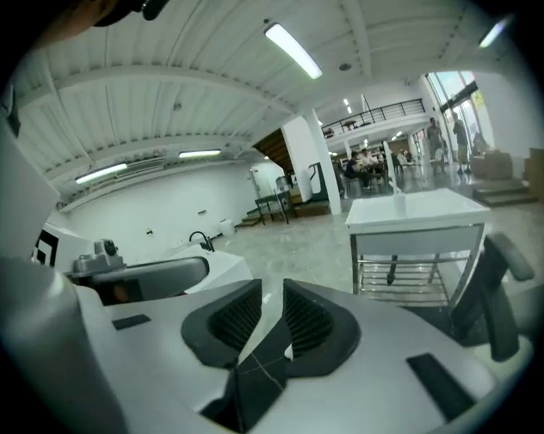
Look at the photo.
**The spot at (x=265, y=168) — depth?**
6.284 m.

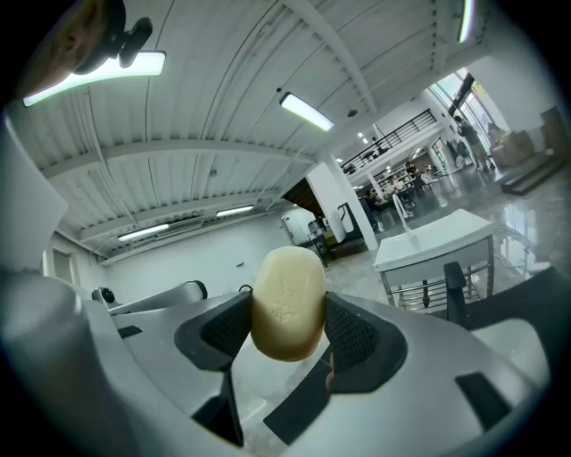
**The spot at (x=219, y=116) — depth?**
1.308 m.

